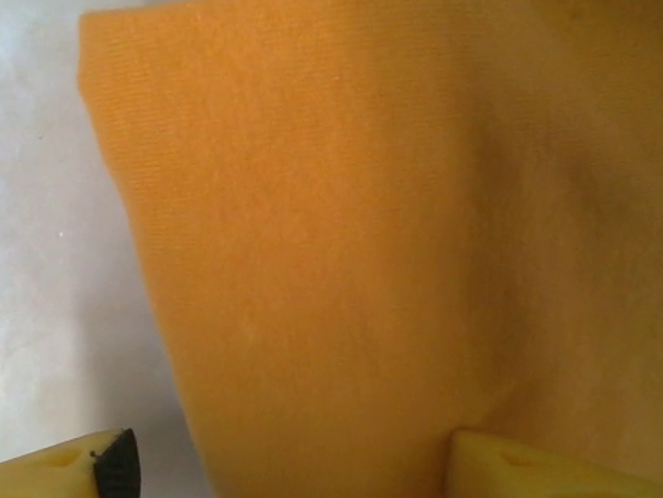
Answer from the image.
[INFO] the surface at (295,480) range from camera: 94 mm
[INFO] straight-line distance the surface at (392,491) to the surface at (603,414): 49 mm
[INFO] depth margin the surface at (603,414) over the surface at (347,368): 26 mm
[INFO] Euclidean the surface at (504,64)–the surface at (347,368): 54 mm
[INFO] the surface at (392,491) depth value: 98 mm
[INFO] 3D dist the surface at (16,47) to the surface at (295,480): 83 mm
